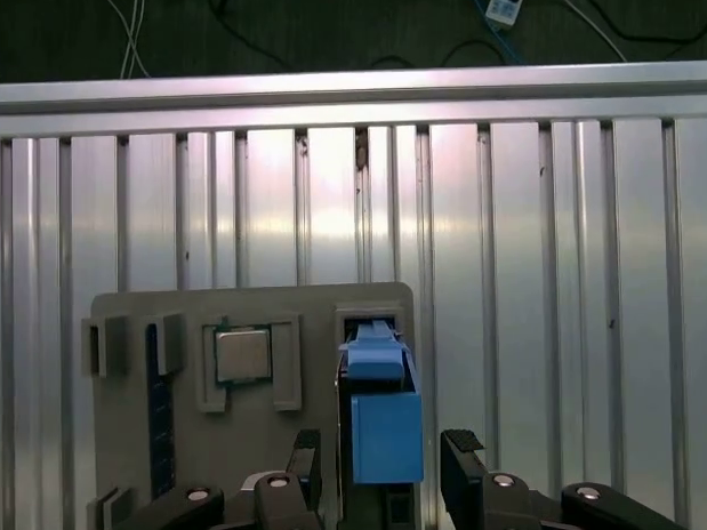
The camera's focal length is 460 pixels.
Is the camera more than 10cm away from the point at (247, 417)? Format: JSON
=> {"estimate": true}
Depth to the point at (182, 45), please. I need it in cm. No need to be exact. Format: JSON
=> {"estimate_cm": 117}
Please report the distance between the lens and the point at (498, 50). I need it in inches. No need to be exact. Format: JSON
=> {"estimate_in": 45}
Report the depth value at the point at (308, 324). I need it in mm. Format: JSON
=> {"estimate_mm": 284}
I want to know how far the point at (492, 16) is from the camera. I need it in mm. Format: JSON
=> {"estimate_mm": 1131}
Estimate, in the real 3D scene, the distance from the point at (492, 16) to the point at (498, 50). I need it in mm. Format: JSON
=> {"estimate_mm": 83}
